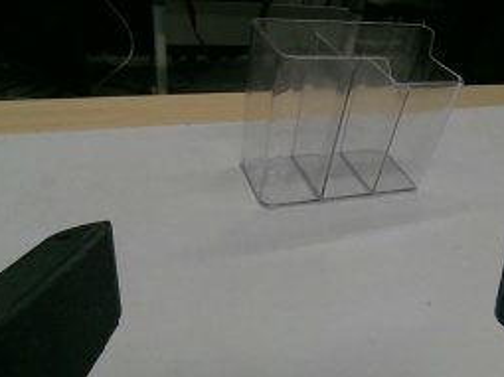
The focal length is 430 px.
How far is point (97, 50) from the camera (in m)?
1.828
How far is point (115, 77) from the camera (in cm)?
177.5
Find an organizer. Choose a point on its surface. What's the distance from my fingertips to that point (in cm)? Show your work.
Where the fingertips would meet: at (319, 244), depth ≈ 11.2 cm
Organizer: at (352, 95), depth ≈ 25.1 cm
Ahead = object depth - fingertip depth = 25.1 - 11.2 = 13.9 cm
Right of the fingertips ≈ 3.2 cm
Down from the fingertips ≈ -8.5 cm
Total distance = √(ahead² + right² + down²) = √(13.9² + 3.2² + (-8.5)²) = 16.6 cm
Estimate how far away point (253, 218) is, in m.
0.280
